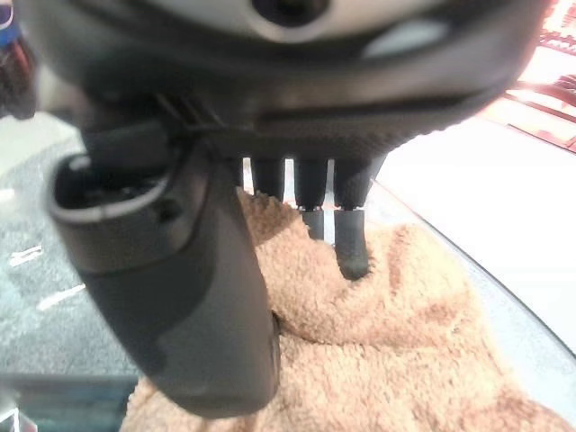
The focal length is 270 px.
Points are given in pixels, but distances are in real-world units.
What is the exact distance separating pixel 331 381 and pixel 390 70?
0.268ft

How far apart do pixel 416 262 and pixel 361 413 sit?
5.1cm

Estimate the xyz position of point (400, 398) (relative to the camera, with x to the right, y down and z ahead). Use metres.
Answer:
(0.034, 0.052, 0.083)

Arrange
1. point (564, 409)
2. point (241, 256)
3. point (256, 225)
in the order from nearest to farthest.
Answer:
point (241, 256) → point (256, 225) → point (564, 409)

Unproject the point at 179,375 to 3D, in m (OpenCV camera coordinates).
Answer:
(-0.024, 0.034, 0.062)

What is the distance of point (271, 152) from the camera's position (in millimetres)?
67

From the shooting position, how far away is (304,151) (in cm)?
7.1

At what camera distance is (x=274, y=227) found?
0.089 m

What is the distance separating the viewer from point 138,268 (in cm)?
4.7

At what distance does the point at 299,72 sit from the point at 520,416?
4.46 inches

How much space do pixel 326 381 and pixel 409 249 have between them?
5.3cm

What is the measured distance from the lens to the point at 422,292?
91 millimetres

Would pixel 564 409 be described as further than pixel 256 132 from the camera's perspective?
Yes

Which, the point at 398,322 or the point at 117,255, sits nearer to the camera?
the point at 117,255

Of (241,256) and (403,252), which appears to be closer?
(241,256)

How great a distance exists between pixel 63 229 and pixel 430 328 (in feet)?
0.329

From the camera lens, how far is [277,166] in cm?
10.8

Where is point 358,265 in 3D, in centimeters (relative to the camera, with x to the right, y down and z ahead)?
(2.4, 1.3, 9.0)

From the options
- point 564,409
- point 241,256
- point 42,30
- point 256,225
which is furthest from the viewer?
point 564,409

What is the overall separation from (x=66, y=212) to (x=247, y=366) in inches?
2.01

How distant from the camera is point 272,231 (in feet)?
0.288

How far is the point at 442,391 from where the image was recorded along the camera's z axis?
84mm

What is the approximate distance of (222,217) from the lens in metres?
0.057
